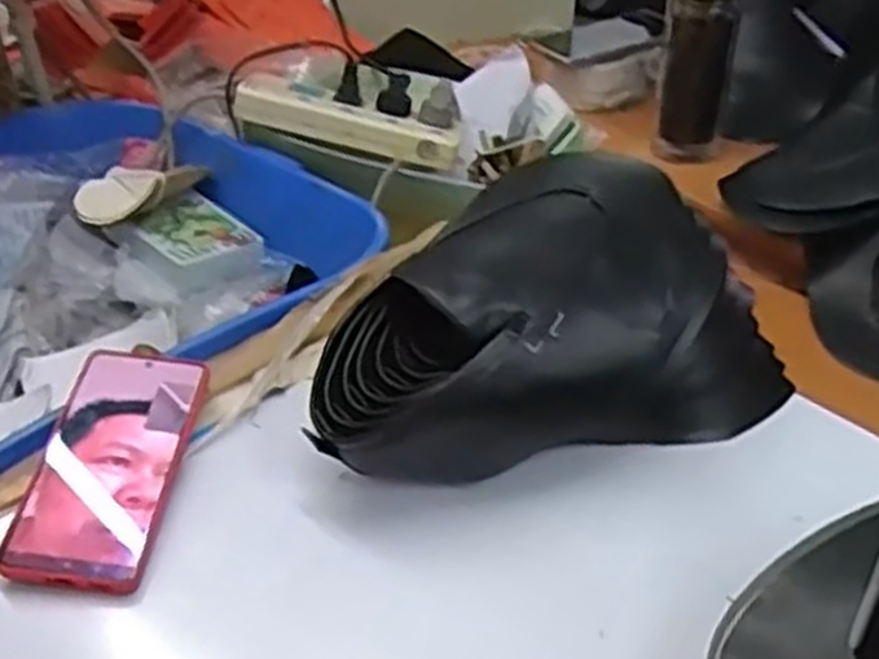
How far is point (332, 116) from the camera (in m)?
0.930
